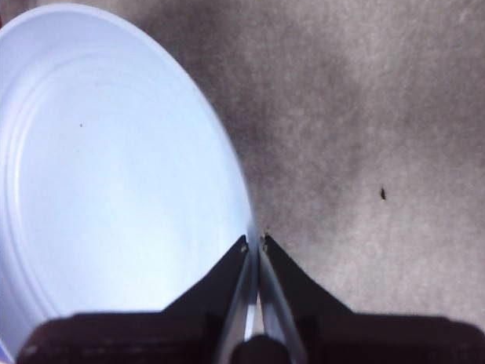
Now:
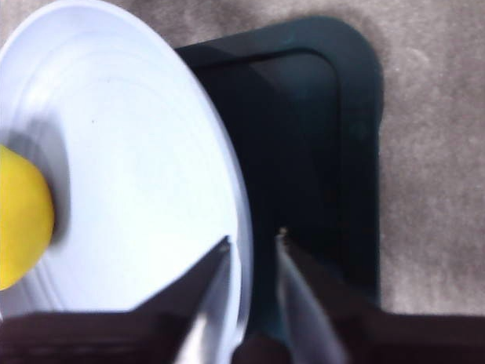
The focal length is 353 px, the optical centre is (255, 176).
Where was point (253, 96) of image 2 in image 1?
out of view
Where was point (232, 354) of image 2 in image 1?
moved
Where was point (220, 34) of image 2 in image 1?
out of view
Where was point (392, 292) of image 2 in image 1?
out of view
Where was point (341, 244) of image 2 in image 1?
out of view
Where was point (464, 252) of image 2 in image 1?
out of view
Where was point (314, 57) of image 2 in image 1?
out of view
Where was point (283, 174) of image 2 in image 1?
out of view
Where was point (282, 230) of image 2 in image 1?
on the gripper
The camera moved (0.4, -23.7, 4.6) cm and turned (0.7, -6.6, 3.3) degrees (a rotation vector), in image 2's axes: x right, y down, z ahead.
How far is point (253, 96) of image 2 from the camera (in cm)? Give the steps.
Match in image 1: out of view, so can't triangulate
Depth ≈ 14.3 cm
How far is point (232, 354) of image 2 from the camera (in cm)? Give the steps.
Match in image 1: it moved, so can't triangulate
Depth ≈ 8.4 cm
